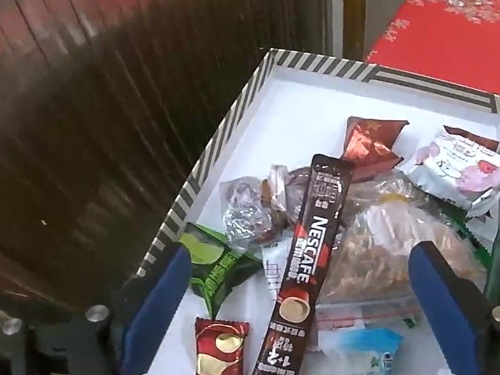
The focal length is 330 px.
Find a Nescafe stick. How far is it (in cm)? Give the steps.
Location: (300, 276)
Opposite edges: (283, 271), (324, 282)
Size in pixels = sqrt((324 - 283)^2 + (282 - 271)^2) = 42 px
Physical size ≈ 2.3 cm
Depth = focal length * physical size / size in pixels = 330 * 2.3 / 42 = 18.1 cm
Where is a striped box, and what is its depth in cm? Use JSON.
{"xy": [222, 132], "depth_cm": 23.7}
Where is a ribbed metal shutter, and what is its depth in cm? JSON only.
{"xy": [89, 55], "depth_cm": 24.4}
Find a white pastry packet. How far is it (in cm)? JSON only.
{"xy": [461, 171], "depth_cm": 17.8}
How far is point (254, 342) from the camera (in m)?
0.18
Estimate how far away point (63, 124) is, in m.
0.24
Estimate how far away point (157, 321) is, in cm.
7.8
